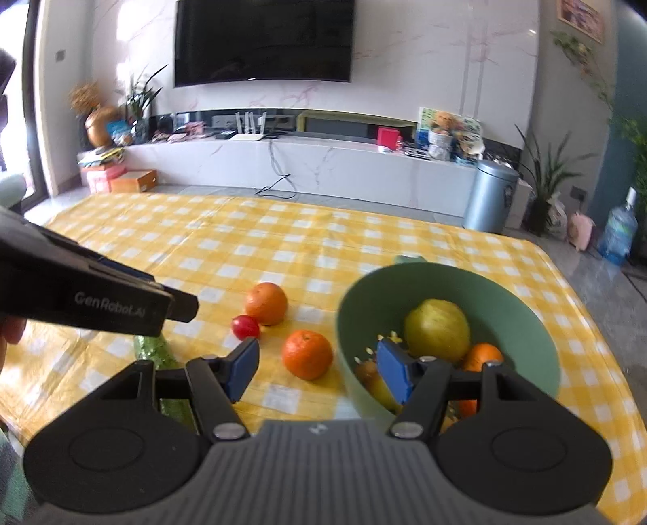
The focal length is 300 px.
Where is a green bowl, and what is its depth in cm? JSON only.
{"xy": [378, 303], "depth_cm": 28.8}
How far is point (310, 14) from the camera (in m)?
1.301
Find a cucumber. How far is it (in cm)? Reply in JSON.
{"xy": [153, 349], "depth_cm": 23.6}
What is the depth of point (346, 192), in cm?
175.5
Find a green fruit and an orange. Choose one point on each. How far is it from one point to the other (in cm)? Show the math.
Green fruit: pixel (436, 328), depth ~ 25.8 cm
Orange: pixel (306, 354), depth ~ 25.5 cm
Offset in the image plane ~ 11.9 cm
Depth offset = 25.8 - 25.5 = 0.3 cm
Straight-line distance = sqrt(offset in the image plane**2 + depth offset**2) = sqrt(11.9**2 + 0.3**2) = 11.9 cm
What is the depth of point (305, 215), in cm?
56.7
